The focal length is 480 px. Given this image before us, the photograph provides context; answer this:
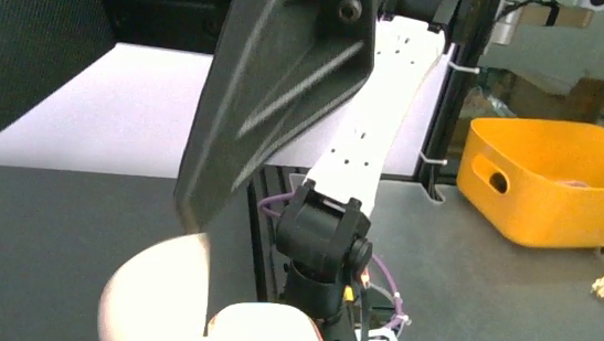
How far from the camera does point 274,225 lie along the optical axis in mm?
649

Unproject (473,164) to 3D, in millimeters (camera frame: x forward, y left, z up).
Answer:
(784, -268, 10)

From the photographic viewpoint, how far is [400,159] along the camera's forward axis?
2.740 ft

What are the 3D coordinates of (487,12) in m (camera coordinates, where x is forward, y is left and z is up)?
(0.690, -0.261, 0.225)

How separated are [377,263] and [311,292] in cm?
16.5

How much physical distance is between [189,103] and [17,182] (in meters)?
0.268

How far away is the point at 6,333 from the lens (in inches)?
17.29

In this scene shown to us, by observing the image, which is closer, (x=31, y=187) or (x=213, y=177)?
(x=213, y=177)

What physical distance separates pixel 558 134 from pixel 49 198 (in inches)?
32.91

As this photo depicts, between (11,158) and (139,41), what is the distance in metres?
0.675

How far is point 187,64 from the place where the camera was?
2.268 feet

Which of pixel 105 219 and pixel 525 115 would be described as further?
pixel 525 115

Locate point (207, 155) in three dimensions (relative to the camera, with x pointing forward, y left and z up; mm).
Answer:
(100, 20, 3)

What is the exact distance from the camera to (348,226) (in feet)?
1.437

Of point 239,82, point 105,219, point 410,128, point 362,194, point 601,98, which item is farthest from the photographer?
point 601,98

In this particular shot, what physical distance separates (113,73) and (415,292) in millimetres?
512

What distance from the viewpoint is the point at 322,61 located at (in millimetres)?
131

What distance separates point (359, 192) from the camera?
448 millimetres

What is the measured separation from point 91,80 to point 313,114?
0.642 metres

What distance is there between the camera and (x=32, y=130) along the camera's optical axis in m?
0.704

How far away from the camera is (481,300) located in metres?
0.610

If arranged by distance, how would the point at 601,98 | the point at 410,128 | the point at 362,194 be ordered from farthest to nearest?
the point at 601,98 → the point at 410,128 → the point at 362,194

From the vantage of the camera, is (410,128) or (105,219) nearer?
(105,219)
